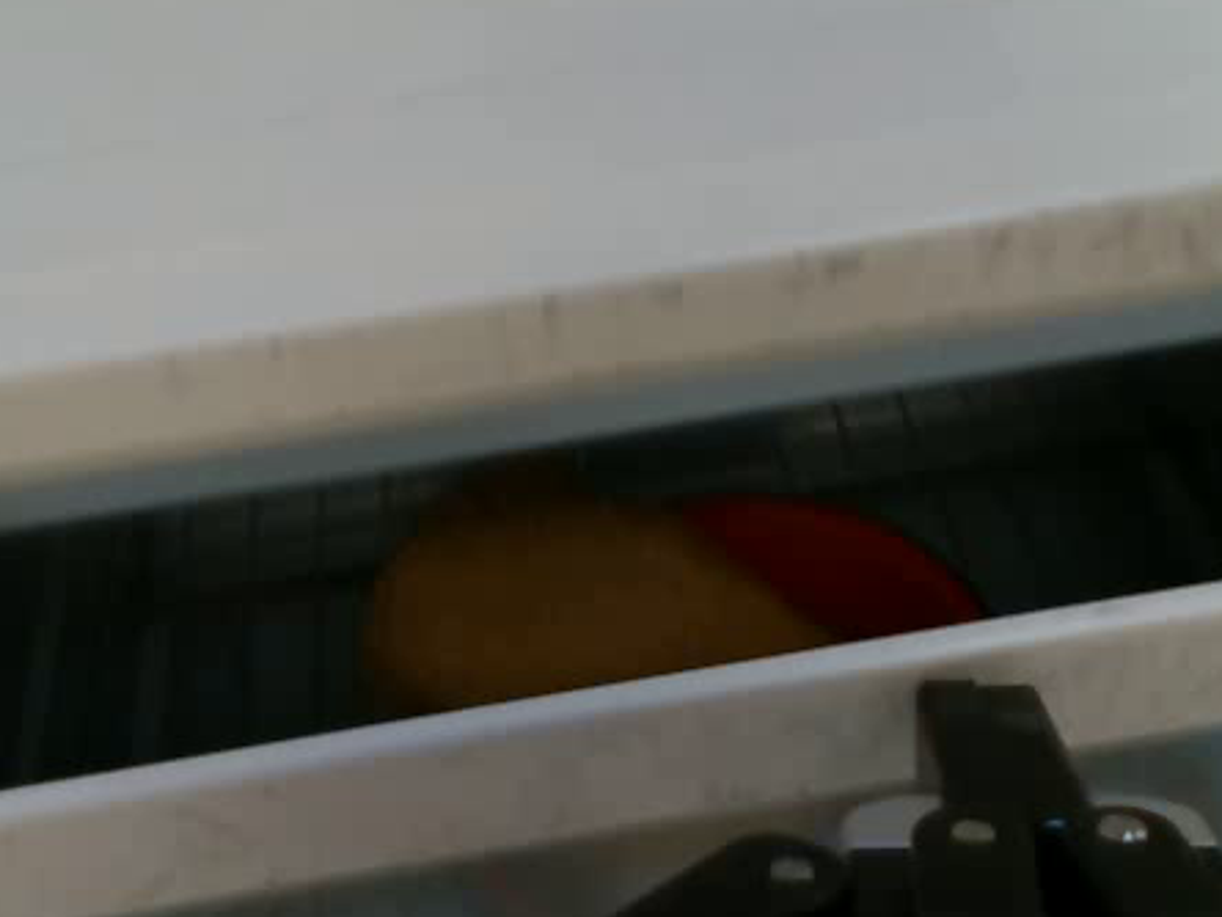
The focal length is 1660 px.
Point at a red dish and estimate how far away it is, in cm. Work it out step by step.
Pixel: (849, 563)
Edges: (799, 610), (864, 518)
Size in pixels = √((864 − 799)² + (610 − 518)²) = 113 px
Real size ≈ 3.2 cm
Distance = focal length × real size / size in pixels = 1660 × 3.2 / 113 = 47.0 cm
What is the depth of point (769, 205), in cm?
23.3
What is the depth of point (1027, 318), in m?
0.239
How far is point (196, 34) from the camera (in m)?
0.284
